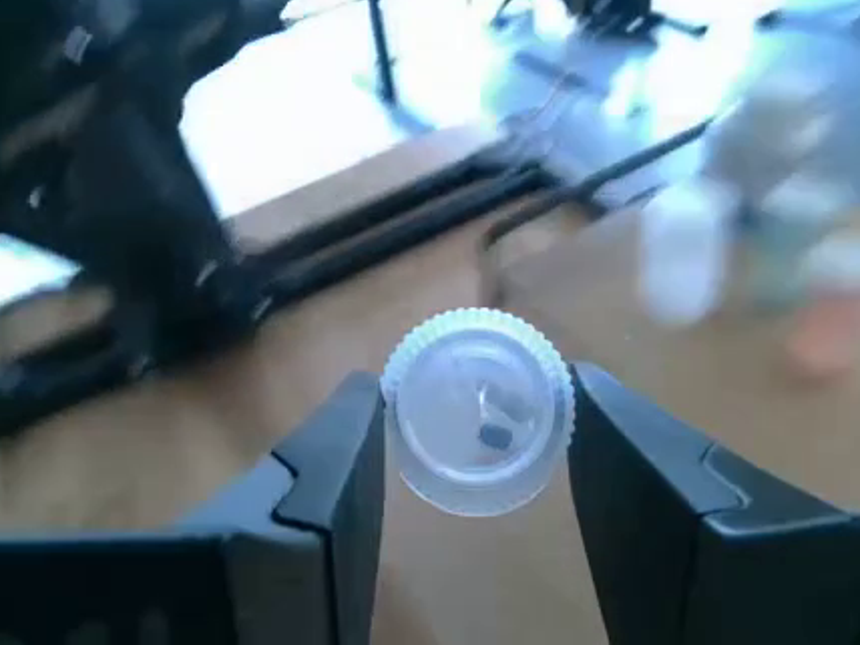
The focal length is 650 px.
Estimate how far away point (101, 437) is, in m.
0.507
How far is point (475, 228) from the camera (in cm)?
64.5
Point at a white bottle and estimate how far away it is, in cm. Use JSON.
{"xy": [688, 213], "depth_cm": 27.9}
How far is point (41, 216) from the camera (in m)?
0.259
